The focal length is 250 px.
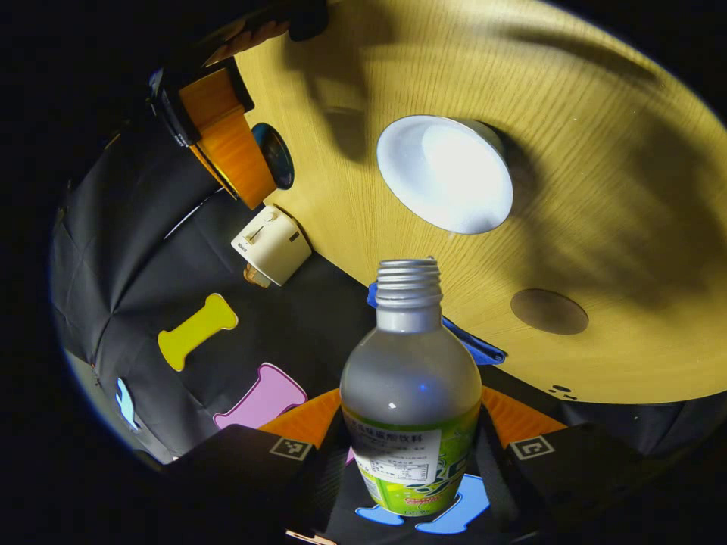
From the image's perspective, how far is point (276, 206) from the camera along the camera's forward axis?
1.575ft

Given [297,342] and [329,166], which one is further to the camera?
[297,342]

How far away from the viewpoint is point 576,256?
0.115 m

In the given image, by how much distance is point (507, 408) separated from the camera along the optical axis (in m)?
0.084

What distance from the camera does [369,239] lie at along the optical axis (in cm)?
31.9

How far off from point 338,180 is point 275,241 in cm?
25.1

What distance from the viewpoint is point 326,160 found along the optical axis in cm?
24.0

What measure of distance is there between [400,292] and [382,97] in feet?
0.501

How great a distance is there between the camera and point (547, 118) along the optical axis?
0.066 metres

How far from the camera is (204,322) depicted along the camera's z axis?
48.4cm

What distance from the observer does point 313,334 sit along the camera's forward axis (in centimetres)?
45.7

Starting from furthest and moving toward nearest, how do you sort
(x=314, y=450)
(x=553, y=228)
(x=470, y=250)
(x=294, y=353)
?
(x=294, y=353) > (x=470, y=250) > (x=553, y=228) > (x=314, y=450)

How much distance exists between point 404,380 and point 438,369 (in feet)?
0.044

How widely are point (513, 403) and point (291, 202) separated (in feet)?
1.419

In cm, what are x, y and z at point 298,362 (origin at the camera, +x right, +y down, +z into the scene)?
(-12.8, 18.8, 41.8)

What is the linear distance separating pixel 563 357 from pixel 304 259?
1.798 feet

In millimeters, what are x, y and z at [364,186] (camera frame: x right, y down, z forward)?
(-2, -98, 230)

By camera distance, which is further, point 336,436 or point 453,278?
point 453,278

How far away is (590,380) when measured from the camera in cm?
20.9

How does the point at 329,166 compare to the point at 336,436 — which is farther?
the point at 329,166

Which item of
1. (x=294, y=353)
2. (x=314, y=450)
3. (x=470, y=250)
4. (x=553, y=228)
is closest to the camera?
(x=314, y=450)

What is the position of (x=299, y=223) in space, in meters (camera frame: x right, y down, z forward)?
(-0.132, -0.111, 0.472)

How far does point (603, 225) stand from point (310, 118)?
26.5cm
